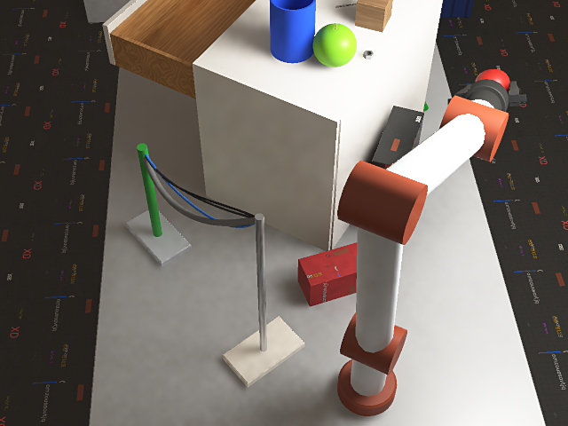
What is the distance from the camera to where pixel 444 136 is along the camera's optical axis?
3.739ft

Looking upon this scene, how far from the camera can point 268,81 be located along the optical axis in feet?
4.749

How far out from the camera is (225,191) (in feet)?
5.570

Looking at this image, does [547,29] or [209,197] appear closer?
[209,197]

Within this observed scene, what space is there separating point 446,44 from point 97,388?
2.100 m

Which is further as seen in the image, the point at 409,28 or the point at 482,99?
the point at 409,28

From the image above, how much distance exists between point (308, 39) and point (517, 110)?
5.333 feet

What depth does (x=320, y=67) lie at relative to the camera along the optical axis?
4.822 feet

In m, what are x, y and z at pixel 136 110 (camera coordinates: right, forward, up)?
(-0.334, 1.911, 0.232)

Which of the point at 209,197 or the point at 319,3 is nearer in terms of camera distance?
the point at 319,3

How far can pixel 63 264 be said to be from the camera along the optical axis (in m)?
2.471

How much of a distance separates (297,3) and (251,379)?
65.6 cm

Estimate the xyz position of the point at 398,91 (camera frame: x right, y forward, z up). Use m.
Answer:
(0.219, 1.622, 0.232)

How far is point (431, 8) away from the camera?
1596mm

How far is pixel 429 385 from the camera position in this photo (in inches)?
57.91

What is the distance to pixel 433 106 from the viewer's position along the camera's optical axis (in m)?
1.922

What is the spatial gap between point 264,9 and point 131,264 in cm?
54.8
